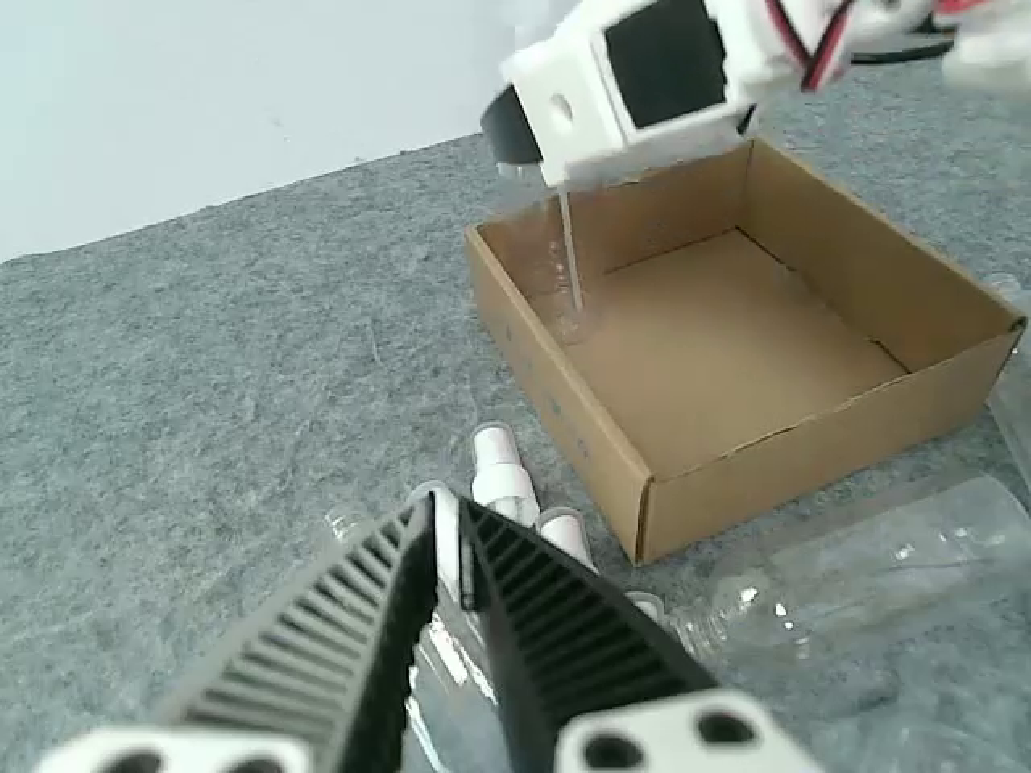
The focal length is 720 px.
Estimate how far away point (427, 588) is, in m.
0.123
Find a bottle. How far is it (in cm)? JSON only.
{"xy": [857, 572], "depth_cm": 25.9}
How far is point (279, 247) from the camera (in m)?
0.469
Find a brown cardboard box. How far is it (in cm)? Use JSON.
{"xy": [782, 342], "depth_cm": 35.4}
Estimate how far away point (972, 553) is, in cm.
25.7
